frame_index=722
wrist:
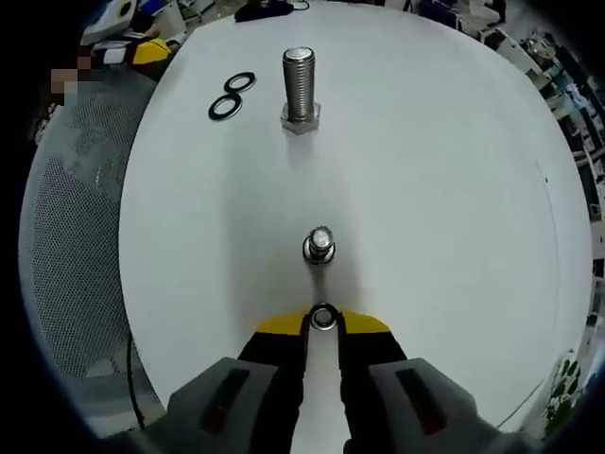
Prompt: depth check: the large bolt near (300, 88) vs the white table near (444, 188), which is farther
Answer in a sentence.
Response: Depth comparison of the large bolt near (300, 88) and the white table near (444, 188): the farther is the white table.

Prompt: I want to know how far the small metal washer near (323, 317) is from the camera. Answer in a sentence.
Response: In camera coordinates, the small metal washer near (323, 317) has a depth of 12.0 cm.

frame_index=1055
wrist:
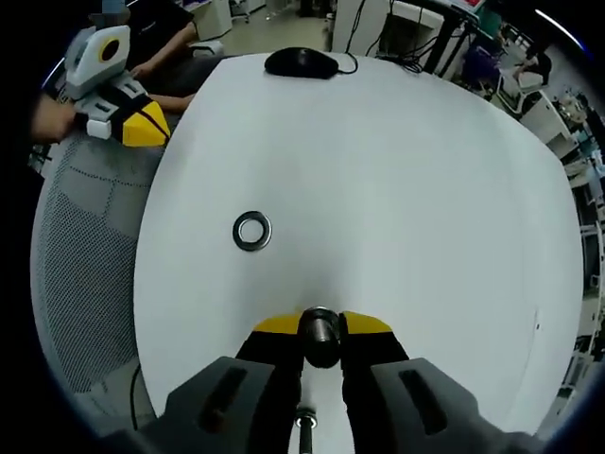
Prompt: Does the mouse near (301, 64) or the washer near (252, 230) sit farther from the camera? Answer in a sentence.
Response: Between the washer near (252, 230) and the mouse near (301, 64), the one that lies farther from the camera is the mouse.

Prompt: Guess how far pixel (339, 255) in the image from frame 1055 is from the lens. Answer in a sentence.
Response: Pixel (339, 255) in the image from frame 1055 is at a depth of 16.8 cm.

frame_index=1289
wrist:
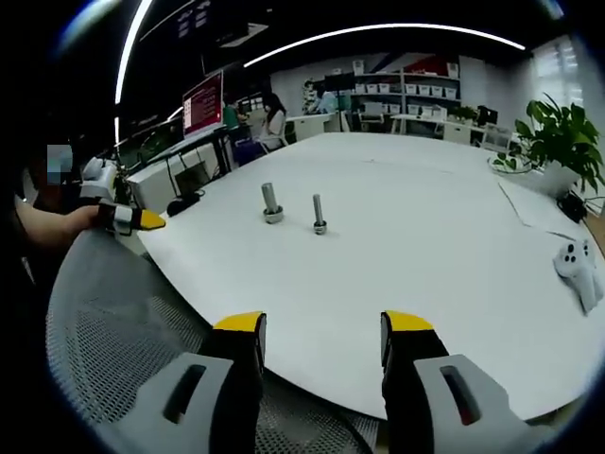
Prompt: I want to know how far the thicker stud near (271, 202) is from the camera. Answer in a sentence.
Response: The camera is separated from the thicker stud near (271, 202) by 33.4 cm.

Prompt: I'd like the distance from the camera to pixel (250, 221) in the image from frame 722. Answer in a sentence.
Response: The depth at pixel (250, 221) in the image from frame 722 is 13.2 cm.

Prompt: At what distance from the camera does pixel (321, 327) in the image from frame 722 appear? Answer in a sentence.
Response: In camera coordinates, pixel (321, 327) in the image from frame 722 has a depth of 11.8 cm.

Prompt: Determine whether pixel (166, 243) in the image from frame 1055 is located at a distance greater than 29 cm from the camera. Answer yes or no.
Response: no

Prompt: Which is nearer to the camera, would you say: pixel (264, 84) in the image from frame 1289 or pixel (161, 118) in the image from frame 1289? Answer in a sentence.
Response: The nearer to the camera, of pixel (264, 84) in the image from frame 1289 and pixel (161, 118) in the image from frame 1289, is pixel (161, 118) in the image from frame 1289.

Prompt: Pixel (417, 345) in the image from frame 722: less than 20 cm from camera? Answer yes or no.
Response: yes

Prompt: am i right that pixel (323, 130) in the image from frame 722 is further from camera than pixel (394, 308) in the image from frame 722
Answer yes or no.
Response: yes

